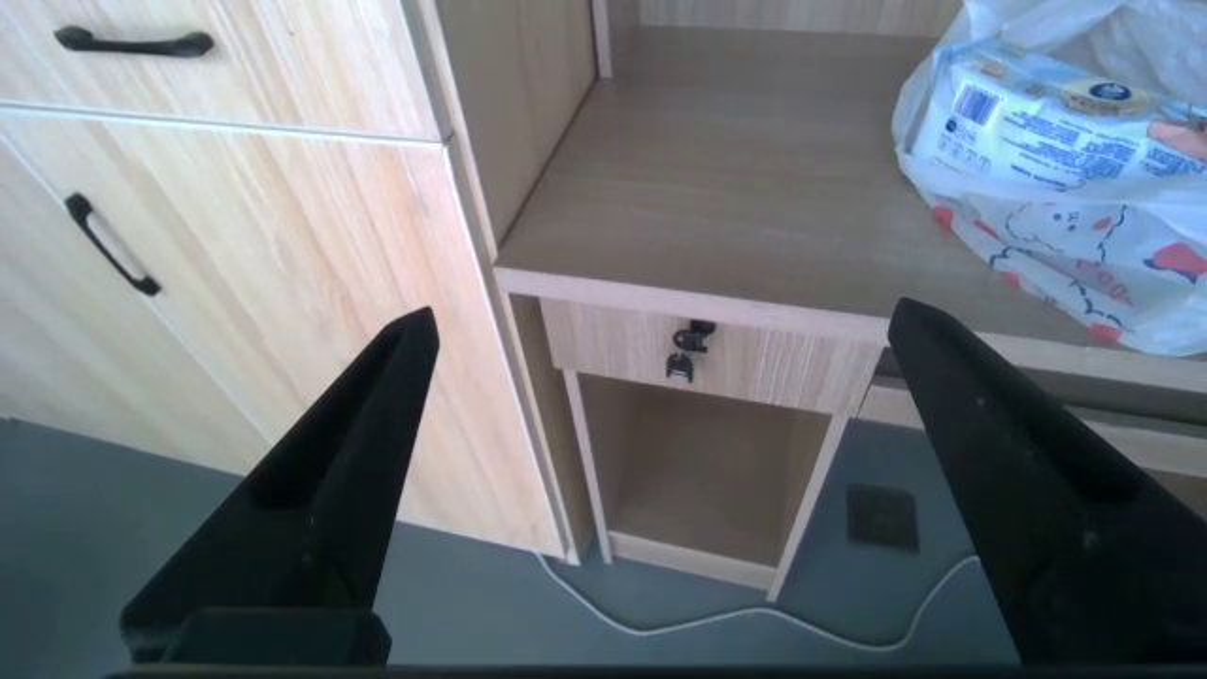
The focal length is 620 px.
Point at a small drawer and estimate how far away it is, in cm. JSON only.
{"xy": [764, 366], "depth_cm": 54.3}
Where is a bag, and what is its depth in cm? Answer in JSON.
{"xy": [1053, 142], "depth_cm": 43.8}
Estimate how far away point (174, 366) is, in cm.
80.9
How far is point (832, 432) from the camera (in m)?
0.620
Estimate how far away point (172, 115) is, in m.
0.473
